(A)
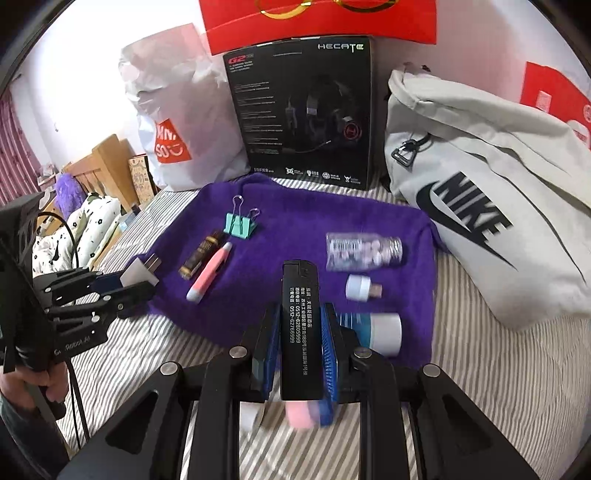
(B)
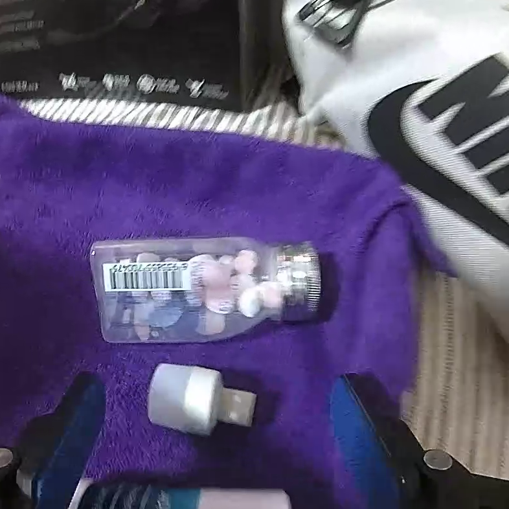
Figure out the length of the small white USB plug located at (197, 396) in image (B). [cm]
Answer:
3.6 centimetres
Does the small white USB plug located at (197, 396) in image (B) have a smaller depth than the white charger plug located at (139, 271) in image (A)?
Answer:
yes
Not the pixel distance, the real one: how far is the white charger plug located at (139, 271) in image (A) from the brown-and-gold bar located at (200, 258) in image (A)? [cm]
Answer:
9.6 centimetres
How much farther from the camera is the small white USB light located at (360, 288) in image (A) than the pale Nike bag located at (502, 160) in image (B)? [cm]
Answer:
9.7 centimetres
